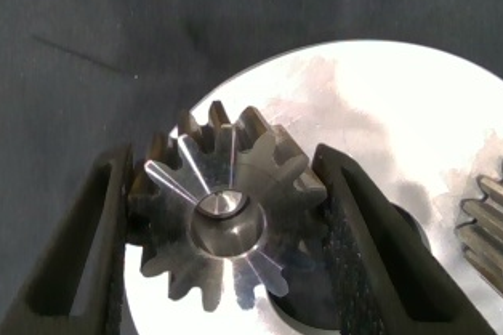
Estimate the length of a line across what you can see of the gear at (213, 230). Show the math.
Real size ≈ 4.2 cm
Edges: (170, 282), (290, 138)
Size in pixels = √((290 − 170)² + (282 − 138)²) = 187 px
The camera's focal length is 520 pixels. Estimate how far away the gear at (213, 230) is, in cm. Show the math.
Distance from the camera = focal length × real size ÷ size in pixels = 520 × 4.2 ÷ 187 = 11.7 cm
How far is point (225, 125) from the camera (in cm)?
10.6
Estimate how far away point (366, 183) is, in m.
0.105
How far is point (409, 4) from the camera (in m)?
0.143
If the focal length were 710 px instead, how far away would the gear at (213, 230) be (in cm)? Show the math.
Distance from the camera = focal length × real size ÷ size in pixels = 710 × 4.2 ÷ 187 = 15.9 cm
